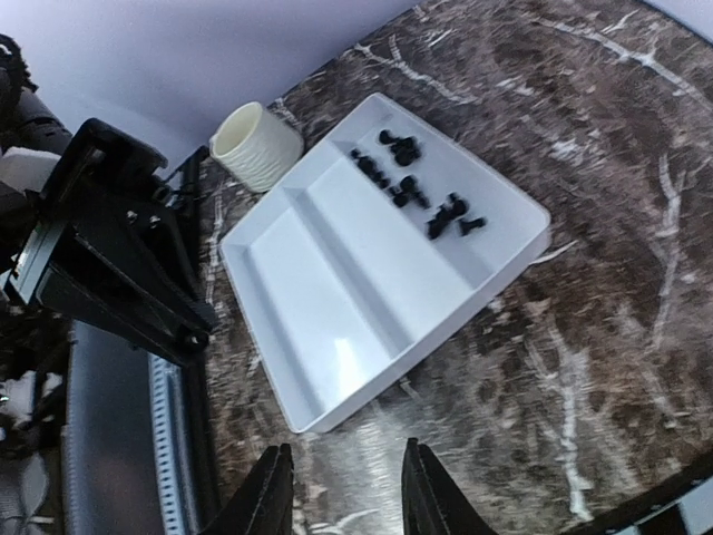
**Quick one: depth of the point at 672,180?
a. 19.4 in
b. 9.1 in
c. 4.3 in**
b.

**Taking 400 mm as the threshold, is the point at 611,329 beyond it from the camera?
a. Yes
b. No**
b.

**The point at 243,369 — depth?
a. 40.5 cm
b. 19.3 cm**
a.

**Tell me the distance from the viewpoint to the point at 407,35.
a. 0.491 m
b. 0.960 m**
a.

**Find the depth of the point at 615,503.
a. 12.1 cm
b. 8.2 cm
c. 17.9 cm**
c.

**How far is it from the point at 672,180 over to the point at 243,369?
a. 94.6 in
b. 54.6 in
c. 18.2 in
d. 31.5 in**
c.

